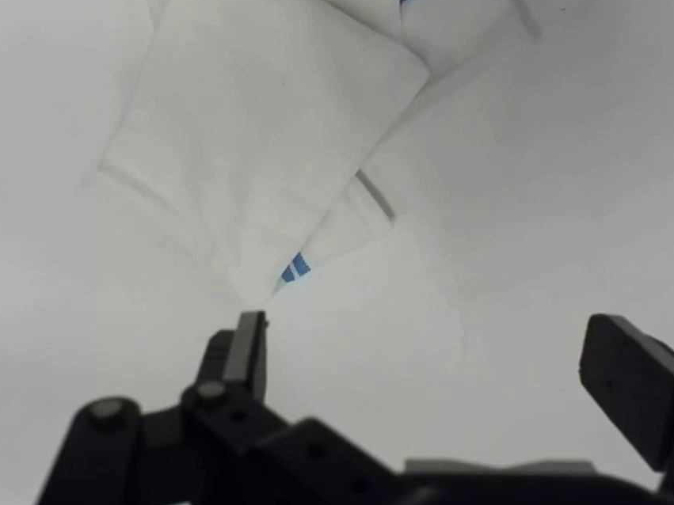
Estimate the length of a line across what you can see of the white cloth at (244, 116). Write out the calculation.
Real size ≈ 14.2 cm
Opposite edges: (150, 48), (344, 188)
Size in pixels = √((344 - 150)² + (188 - 48)²) = 239 px
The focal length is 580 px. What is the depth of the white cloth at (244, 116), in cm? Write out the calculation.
Distance from the camera = focal length · real size / size in pixels = 580 · 14.2 / 239 = 34.5 cm
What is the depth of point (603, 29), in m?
0.337
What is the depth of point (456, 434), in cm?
48.7
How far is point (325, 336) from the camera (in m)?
0.443
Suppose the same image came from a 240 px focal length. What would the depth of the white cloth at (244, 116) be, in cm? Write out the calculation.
Distance from the camera = focal length · real size / size in pixels = 240 · 14.2 / 239 = 14.3 cm
